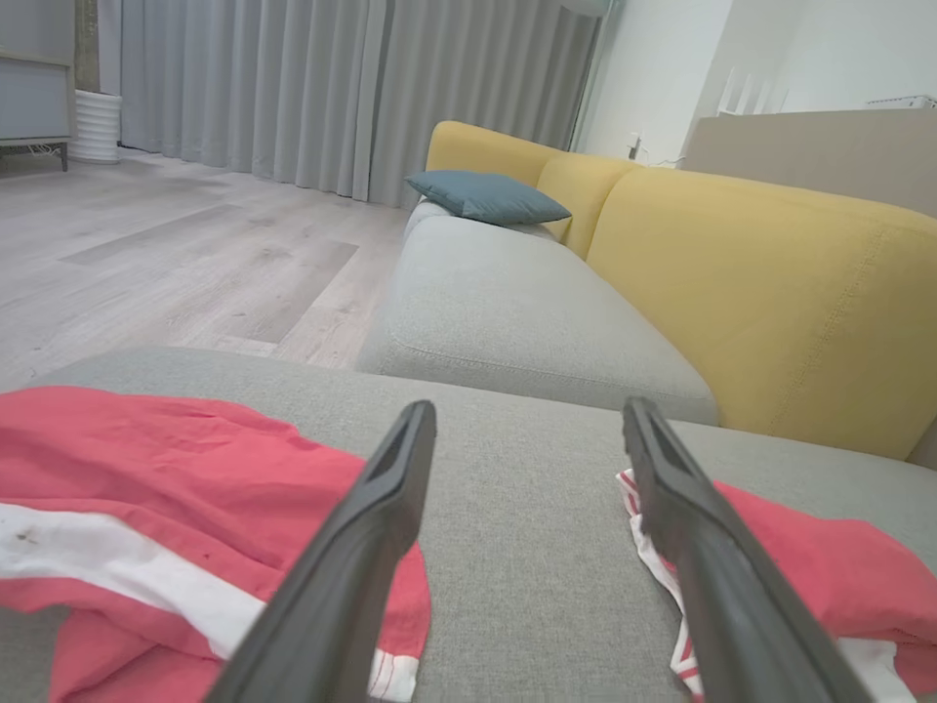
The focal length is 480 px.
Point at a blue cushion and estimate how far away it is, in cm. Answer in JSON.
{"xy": [489, 198], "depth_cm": 166.9}
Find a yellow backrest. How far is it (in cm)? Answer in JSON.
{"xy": [819, 294], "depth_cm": 67.3}
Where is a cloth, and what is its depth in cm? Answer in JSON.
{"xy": [129, 509], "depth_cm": 20.6}
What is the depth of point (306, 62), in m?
3.094
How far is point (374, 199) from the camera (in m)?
3.548
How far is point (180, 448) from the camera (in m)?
0.244
